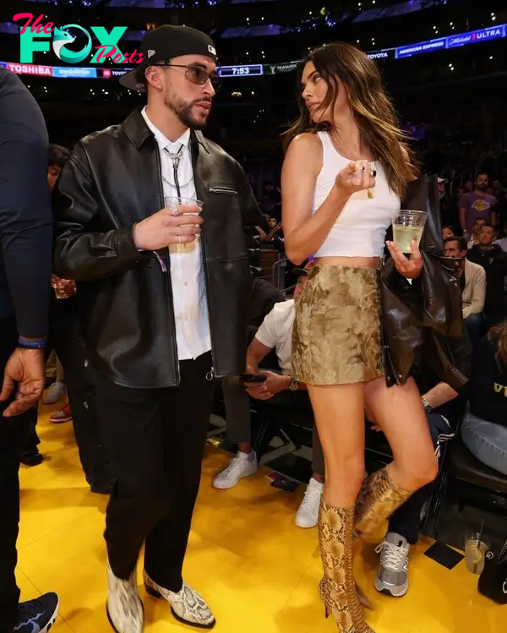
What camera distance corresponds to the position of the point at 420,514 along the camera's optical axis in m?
2.53

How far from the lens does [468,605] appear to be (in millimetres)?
2115

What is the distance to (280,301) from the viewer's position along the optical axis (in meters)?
3.45

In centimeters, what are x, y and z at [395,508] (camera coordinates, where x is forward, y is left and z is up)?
(193, -52, -70)

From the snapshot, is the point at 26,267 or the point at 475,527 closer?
the point at 26,267

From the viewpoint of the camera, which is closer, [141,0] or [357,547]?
[357,547]

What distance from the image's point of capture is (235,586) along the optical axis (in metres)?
2.25

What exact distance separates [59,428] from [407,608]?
2.74 meters

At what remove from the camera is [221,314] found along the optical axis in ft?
5.57

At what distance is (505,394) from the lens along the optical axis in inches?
94.2

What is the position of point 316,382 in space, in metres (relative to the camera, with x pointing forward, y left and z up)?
(1.67, -0.20, -0.21)

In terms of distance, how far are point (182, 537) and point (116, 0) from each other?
80.7 ft

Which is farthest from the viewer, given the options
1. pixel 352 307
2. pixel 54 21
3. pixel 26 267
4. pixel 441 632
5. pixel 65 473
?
pixel 54 21

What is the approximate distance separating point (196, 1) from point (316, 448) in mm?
21368

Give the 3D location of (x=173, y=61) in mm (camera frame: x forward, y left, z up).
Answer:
(1628, 248, 792)

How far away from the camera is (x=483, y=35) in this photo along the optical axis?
1462 centimetres

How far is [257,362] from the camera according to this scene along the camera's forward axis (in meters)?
3.19

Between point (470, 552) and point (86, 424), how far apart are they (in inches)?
80.9

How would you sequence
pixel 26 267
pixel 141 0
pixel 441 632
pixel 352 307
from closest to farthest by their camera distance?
pixel 26 267 < pixel 352 307 < pixel 441 632 < pixel 141 0

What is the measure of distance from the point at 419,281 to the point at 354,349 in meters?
0.31

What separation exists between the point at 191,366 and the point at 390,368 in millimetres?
652

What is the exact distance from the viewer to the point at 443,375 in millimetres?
1841

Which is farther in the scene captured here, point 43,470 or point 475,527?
point 43,470
